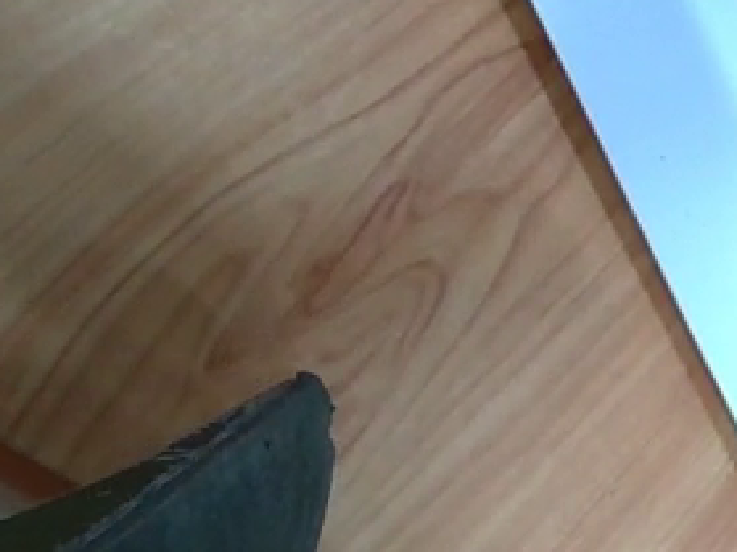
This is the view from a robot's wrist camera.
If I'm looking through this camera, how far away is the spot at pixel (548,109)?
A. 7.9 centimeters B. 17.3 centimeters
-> B
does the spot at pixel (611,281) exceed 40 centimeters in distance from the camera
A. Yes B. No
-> B
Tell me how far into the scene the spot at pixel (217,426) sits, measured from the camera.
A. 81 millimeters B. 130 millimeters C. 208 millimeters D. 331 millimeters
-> B
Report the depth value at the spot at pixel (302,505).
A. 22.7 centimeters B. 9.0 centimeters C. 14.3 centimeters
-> C
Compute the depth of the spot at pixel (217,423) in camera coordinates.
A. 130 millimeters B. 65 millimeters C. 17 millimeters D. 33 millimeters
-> A
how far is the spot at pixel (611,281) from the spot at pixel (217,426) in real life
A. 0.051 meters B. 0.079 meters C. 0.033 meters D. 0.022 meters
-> B
